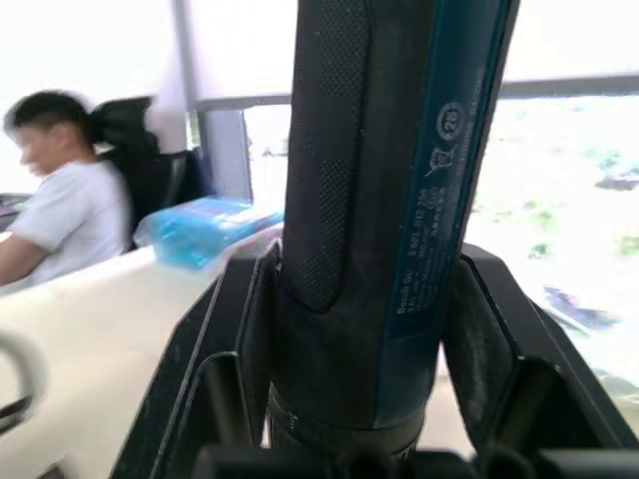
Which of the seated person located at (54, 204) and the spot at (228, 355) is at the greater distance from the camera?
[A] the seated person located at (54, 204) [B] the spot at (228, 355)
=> [A]
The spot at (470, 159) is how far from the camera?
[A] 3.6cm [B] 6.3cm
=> [B]
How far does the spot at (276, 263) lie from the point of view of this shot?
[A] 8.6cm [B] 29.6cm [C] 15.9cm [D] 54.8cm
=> [A]
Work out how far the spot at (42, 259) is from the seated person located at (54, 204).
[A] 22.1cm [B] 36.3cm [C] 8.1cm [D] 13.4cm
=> [D]
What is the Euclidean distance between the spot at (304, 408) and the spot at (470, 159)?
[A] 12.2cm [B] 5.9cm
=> [B]
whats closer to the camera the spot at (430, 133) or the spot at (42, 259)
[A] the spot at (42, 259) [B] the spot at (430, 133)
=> [B]
